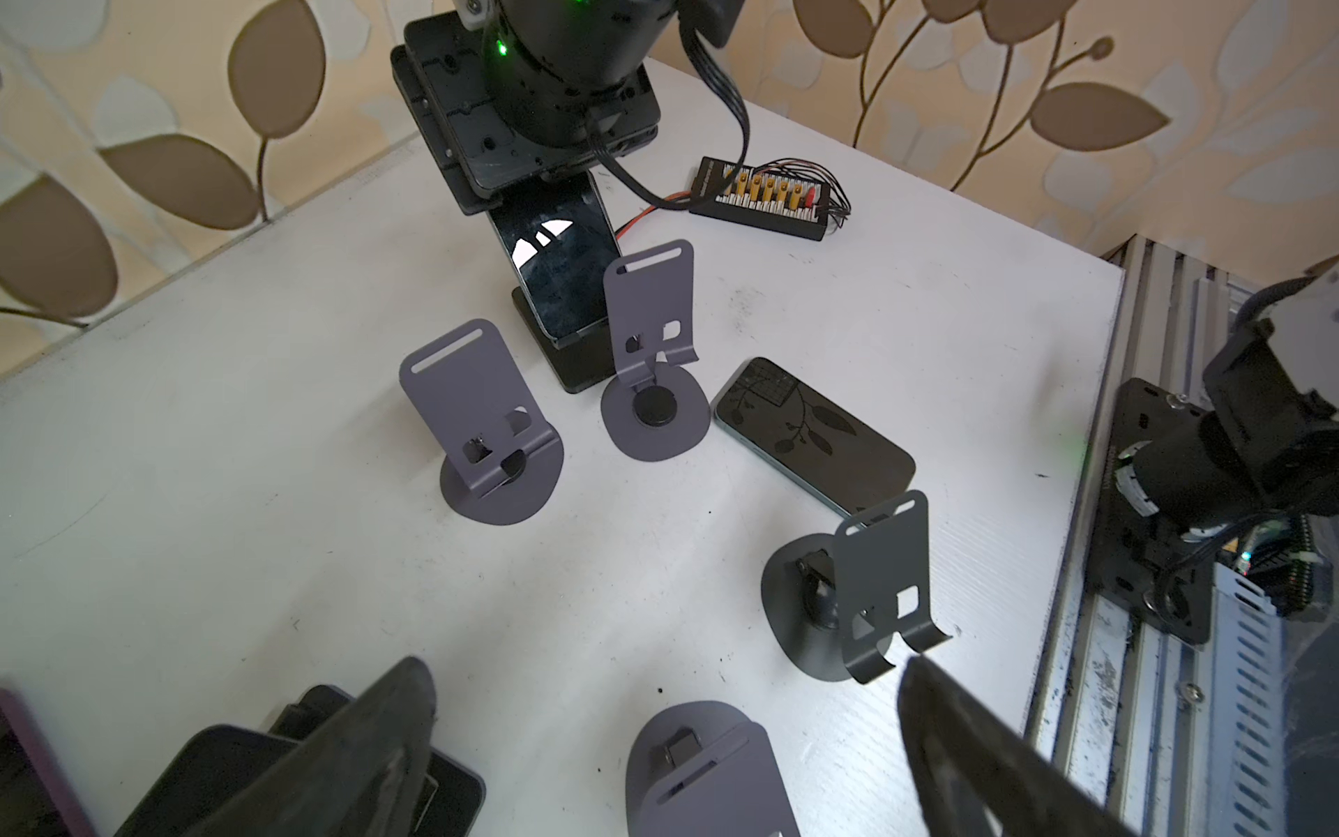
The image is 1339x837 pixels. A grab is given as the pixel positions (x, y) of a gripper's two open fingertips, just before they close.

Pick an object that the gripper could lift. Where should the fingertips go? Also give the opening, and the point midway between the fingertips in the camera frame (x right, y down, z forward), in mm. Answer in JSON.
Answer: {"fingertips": [[400, 428], [530, 350]], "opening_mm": 81, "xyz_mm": [-114, -15, 268]}

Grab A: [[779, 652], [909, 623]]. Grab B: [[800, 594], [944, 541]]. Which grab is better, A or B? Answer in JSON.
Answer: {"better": "B", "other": "slips"}

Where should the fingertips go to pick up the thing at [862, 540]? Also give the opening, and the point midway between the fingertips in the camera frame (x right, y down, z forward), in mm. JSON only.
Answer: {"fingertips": [[812, 599], [940, 569]], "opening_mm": 72, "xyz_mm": [109, 81, 241]}

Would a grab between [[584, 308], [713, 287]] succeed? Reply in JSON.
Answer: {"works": true}

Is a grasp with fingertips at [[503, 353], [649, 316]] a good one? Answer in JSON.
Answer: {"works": false, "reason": "slips"}

